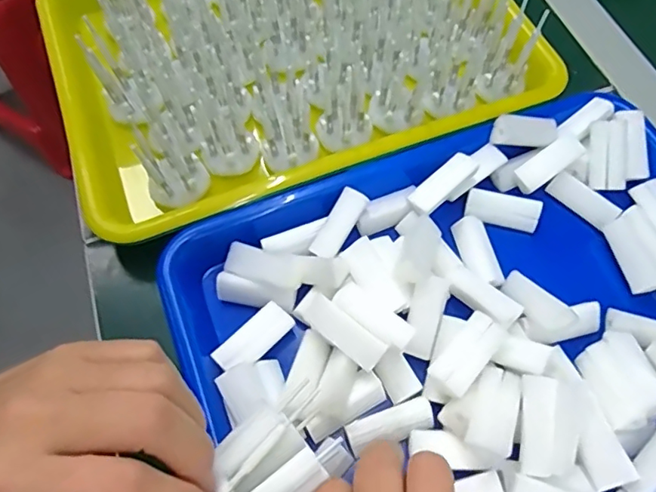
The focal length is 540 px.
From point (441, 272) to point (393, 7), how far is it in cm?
22.3

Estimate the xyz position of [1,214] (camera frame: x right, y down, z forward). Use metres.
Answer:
(-0.736, -0.072, 1.230)

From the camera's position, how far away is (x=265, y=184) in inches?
13.19

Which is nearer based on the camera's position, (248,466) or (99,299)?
(248,466)

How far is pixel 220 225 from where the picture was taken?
328mm

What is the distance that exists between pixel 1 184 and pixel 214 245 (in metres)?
1.117

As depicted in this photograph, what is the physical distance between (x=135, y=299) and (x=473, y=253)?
216mm

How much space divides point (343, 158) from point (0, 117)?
3.617 ft

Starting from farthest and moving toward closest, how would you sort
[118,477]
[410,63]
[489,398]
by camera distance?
[410,63] > [489,398] > [118,477]

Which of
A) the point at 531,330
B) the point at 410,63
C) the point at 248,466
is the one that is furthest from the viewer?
the point at 410,63

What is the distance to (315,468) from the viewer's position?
233 mm

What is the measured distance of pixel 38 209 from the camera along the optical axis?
124.1cm

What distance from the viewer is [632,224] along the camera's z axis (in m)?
0.330

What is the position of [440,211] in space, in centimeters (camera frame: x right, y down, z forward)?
(7.2, -2.2, 34.5)

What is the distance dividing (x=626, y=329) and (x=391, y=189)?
0.160 meters

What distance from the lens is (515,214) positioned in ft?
1.120

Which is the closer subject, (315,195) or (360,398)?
(360,398)

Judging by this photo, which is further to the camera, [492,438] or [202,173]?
[202,173]

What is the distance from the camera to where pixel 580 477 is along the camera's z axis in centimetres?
26.2

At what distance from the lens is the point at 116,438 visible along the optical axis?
196 mm

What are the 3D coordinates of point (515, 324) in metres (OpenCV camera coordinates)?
(0.105, 0.044, 0.302)

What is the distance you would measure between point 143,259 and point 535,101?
282mm

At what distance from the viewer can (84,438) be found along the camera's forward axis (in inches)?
7.67
